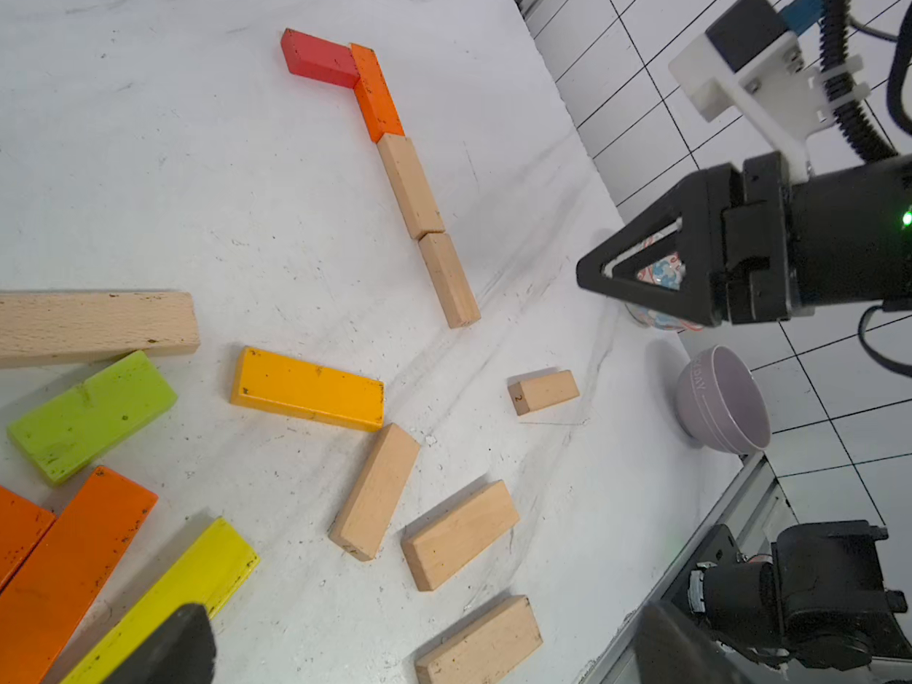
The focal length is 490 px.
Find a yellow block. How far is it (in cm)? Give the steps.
Location: (283, 385)
Opposite edges: (237, 374), (383, 406)
Span in pixels = √((383 - 237)² + (406 - 374)²) = 149 px
Actual span ≈ 9.0 cm
Distance from the camera = focal length · actual span / span in pixels = 490 · 9.0 / 149 = 29.6 cm
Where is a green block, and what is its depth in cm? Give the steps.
Location: (89, 419)
Opposite edges: (74, 387), (114, 446)
Span in pixels = √((114 - 74)² + (446 - 387)²) = 71 px
Actual span ≈ 3.0 cm
Distance from the camera = focal length · actual span / span in pixels = 490 · 3.0 / 71 = 20.7 cm
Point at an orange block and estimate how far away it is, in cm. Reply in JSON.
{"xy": [371, 91], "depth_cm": 42.2}
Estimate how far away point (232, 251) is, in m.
0.305
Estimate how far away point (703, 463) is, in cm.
56.7
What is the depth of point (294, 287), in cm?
32.3
